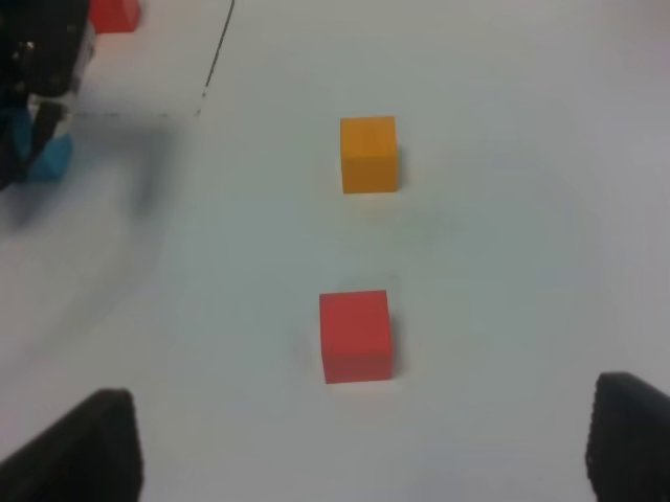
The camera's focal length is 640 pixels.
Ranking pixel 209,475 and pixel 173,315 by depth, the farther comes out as pixel 173,315.
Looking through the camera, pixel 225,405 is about 14.2 inches away.
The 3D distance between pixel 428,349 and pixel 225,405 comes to 4.8 inches.
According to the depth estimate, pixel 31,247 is 16.8 inches from the camera.
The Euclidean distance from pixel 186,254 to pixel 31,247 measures 4.0 inches.
